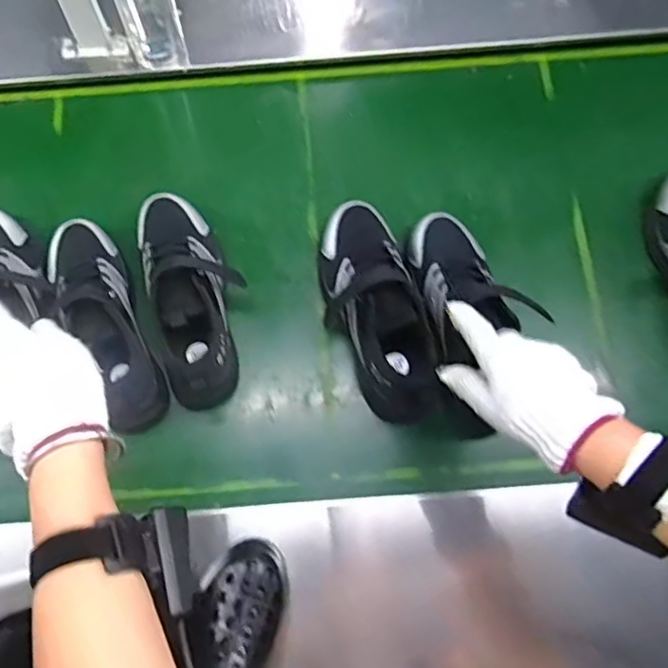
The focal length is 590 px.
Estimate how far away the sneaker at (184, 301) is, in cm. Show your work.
Opposite edges: (166, 192), (220, 405)
True span across the line of sight ≈ 25.0 cm
Span in the image = sqrt((220 - 166)^2 + (405 - 192)^2) = 220 px
Depth = focal length * true span / span in the image = 590 * 25.0 / 220 = 67.0 cm
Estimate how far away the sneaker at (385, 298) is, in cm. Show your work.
Opposite edges: (331, 214), (428, 416)
True span across the line of sight ≈ 24.9 cm
Span in the image = sqrt((428 - 331)^2 + (416 - 214)^2) = 224 px
Depth = focal length * true span / span in the image = 590 * 24.9 / 224 = 65.6 cm
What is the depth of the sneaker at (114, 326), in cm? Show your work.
Opposite edges: (67, 221), (142, 432)
True span across the line of sight ≈ 25.2 cm
Span in the image = sqrt((142 - 67)^2 + (432 - 221)^2) = 224 px
Depth = focal length * true span / span in the image = 590 * 25.2 / 224 = 66.4 cm
